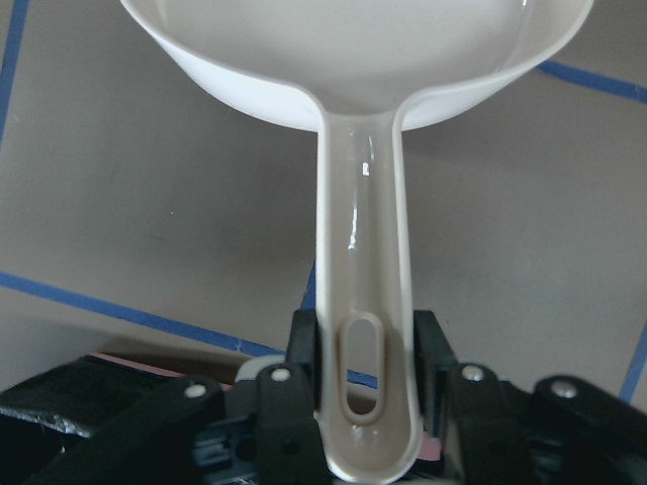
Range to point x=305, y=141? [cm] Around 33.0 cm.
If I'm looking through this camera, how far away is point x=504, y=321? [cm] Approximately 32.9 cm.
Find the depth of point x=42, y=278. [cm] I'd estimate 33.3 cm.
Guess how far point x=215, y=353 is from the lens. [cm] That's 33.2 cm.
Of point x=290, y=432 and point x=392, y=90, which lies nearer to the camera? Going with point x=290, y=432.
